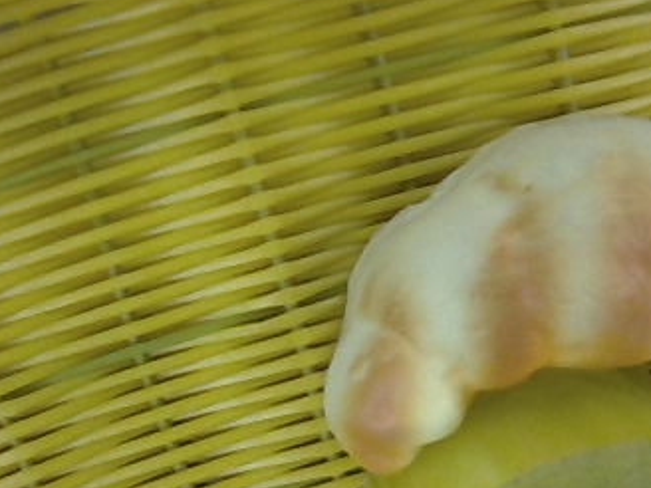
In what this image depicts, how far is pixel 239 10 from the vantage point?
19.2 centimetres

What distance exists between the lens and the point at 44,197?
195 millimetres

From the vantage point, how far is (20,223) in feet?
0.64

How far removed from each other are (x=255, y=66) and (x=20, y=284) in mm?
68

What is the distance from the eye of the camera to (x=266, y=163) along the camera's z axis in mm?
197

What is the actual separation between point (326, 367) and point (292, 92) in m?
0.06

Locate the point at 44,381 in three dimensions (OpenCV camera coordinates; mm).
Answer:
(-62, 30, 202)

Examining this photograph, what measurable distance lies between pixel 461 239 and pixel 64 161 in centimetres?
8.4

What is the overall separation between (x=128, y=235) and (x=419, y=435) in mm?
75

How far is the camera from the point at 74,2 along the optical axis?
18.9 cm

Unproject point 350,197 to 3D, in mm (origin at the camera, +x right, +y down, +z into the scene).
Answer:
(5, -10, 202)

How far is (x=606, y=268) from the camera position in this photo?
0.554ft

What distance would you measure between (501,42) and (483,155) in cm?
2.8

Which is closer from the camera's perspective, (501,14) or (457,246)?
(457,246)

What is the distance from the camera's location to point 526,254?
170 mm

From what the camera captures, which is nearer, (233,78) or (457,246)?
(457,246)

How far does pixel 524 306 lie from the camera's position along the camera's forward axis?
0.562ft

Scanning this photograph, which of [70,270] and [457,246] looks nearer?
[457,246]

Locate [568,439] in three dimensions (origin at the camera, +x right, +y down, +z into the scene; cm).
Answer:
(4.5, 3.6, 16.9)

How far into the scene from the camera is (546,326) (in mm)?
172

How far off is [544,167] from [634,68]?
0.05 m
